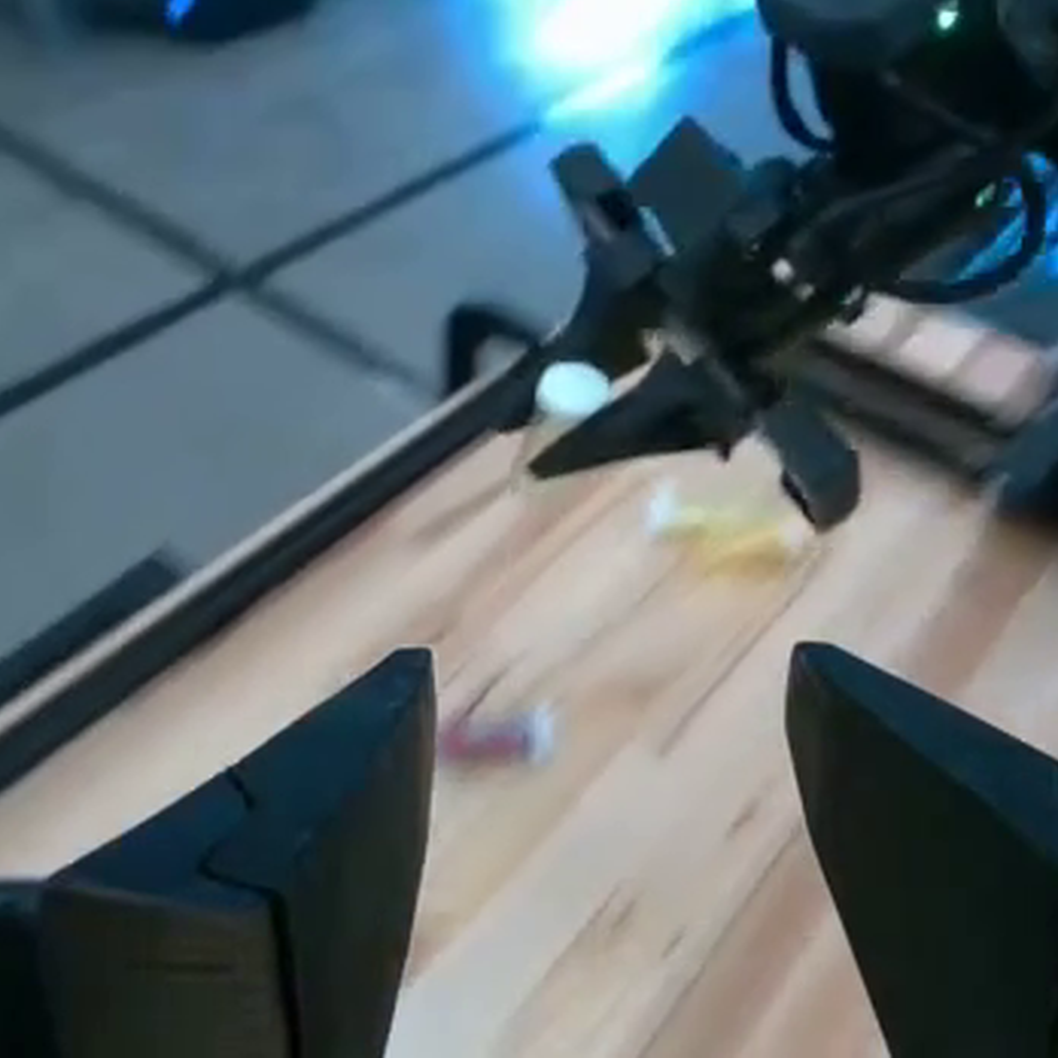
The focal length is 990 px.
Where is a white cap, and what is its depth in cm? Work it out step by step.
Location: (576, 387)
Endpoints: (536, 392), (612, 392)
Span in pixels = 612 - 536 = 76 px
Real span: about 3.0 cm
Depth = focal length * real span / span in pixels = 990 * 3.0 / 76 = 39.1 cm
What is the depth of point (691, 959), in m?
0.466
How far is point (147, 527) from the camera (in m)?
1.753
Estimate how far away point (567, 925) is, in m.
0.474
